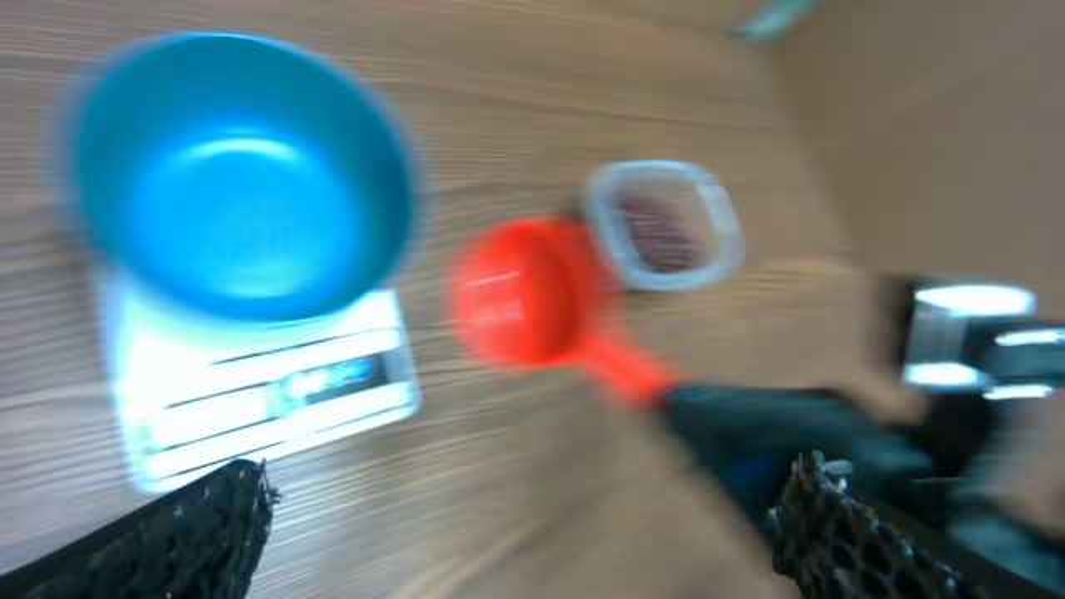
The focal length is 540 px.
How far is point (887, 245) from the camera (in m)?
0.773
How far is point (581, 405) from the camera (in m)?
0.460
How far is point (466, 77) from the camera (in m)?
0.513
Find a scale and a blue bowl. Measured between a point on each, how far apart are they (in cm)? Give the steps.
Scale: at (230, 390), depth ~ 30.9 cm
Blue bowl: at (238, 165), depth ~ 33.2 cm
Gap across the image ~ 13.5 cm
Depth gap = 33.2 - 30.9 = 2.3 cm
Straight-line distance = sqrt(gap across the image**2 + depth gap**2) = sqrt(13.5**2 + 2.3**2) = 13.7 cm
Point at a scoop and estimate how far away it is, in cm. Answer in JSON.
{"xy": [530, 285], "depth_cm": 24.4}
